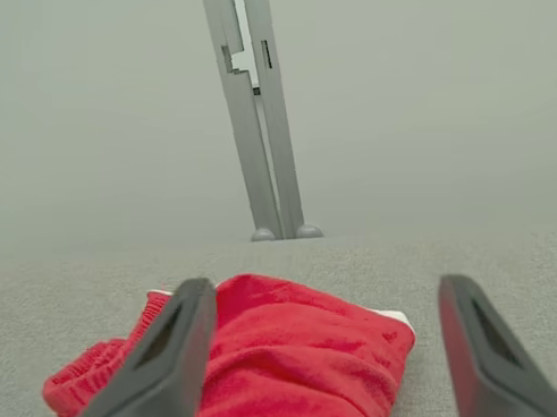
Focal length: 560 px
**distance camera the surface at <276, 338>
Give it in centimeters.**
25.4 centimetres

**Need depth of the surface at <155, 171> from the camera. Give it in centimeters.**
83.4 centimetres

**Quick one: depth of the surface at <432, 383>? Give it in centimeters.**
28.4 centimetres

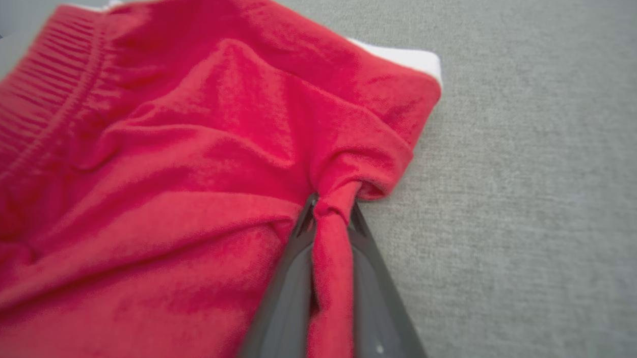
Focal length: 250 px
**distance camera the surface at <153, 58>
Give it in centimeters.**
10.6 centimetres

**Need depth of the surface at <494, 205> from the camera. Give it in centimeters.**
8.9 centimetres

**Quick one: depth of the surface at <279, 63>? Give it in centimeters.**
9.9 centimetres

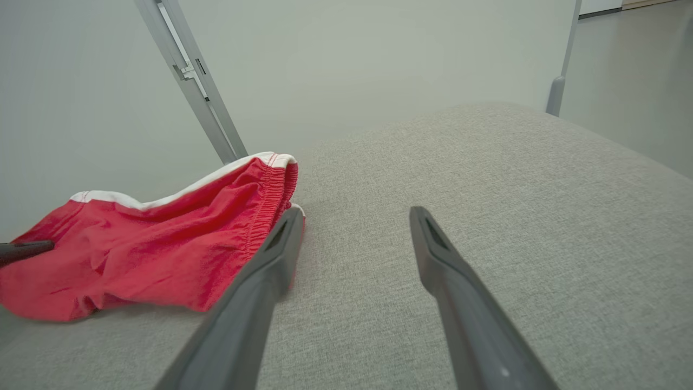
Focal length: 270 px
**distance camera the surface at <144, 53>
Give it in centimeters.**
57.9 centimetres

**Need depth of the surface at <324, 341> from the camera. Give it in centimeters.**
17.0 centimetres

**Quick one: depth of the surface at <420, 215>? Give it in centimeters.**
9.9 centimetres

